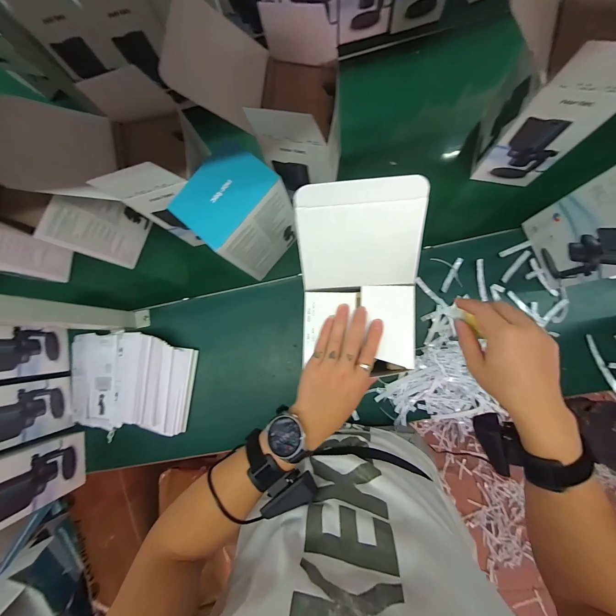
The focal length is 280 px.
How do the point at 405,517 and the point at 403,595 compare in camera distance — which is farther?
the point at 405,517

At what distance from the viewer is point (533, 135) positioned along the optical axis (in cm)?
46.9

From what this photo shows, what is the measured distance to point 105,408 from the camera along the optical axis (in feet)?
1.971

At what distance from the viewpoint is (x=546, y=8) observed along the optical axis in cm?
37.0

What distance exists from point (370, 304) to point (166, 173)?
13.87 inches

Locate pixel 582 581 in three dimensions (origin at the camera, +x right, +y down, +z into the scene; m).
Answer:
(0.266, 0.265, 0.272)

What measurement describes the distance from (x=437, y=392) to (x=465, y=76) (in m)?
0.937

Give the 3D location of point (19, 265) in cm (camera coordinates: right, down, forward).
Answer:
(-62.4, -9.2, 60.7)

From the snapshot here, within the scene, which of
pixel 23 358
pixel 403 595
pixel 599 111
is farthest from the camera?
pixel 23 358

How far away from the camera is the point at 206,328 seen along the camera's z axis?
676mm

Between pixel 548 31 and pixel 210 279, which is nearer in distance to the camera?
pixel 548 31

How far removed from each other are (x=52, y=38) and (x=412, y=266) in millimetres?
776

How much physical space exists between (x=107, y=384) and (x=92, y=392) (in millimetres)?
46

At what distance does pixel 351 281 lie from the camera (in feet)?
1.253

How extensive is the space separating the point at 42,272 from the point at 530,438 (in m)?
0.941

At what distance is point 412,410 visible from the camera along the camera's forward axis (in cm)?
56.9

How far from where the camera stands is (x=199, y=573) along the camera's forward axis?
31.6 cm

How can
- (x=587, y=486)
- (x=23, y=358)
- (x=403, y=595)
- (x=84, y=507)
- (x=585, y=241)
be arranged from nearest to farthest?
1. (x=403, y=595)
2. (x=587, y=486)
3. (x=585, y=241)
4. (x=23, y=358)
5. (x=84, y=507)

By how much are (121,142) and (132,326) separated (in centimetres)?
38.2

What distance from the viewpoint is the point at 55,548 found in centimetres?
82.1

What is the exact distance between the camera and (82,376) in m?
0.650

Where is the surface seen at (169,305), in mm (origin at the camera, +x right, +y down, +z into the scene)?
(-331, -6, 670)

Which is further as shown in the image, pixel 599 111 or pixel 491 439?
pixel 599 111
